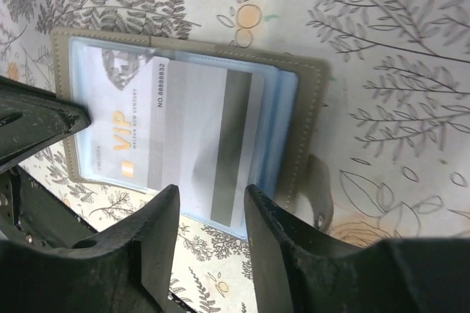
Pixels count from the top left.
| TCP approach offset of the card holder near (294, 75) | 28mm |
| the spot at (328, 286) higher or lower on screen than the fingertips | lower |
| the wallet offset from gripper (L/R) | 4mm left |
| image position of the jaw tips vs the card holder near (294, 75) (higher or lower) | lower |
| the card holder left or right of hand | right |
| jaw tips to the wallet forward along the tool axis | 33mm |
